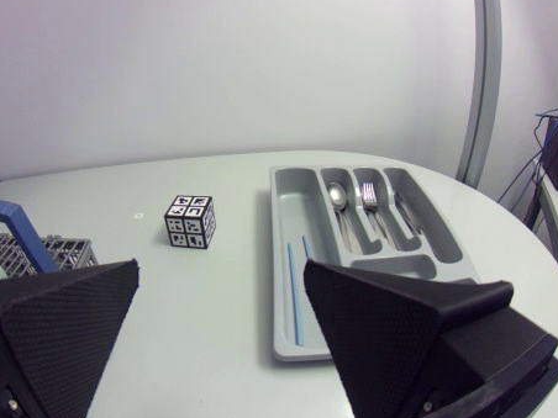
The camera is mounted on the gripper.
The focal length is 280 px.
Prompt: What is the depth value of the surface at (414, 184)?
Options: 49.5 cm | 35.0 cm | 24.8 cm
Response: 49.5 cm

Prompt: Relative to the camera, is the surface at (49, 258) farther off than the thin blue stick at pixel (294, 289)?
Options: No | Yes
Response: No

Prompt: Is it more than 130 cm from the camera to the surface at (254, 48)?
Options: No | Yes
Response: No

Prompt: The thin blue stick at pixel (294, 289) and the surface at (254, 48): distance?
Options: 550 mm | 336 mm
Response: 550 mm

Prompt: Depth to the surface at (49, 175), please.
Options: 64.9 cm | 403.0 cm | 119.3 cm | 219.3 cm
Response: 64.9 cm

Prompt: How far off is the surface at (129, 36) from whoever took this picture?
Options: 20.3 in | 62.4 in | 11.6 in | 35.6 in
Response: 20.3 in

